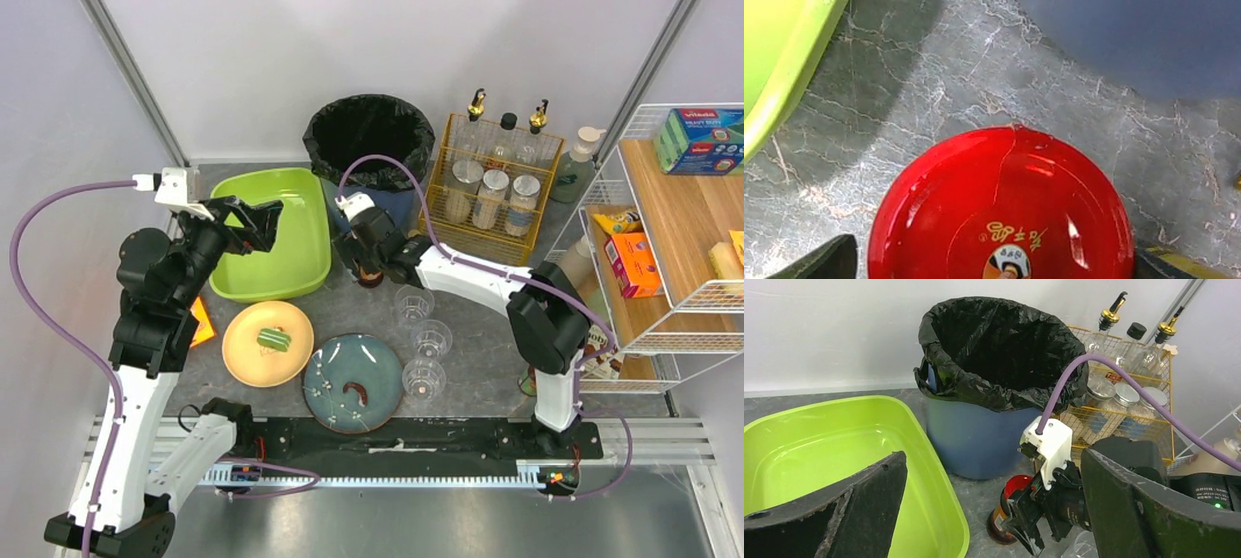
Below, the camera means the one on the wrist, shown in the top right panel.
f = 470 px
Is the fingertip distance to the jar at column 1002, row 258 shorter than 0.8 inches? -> no
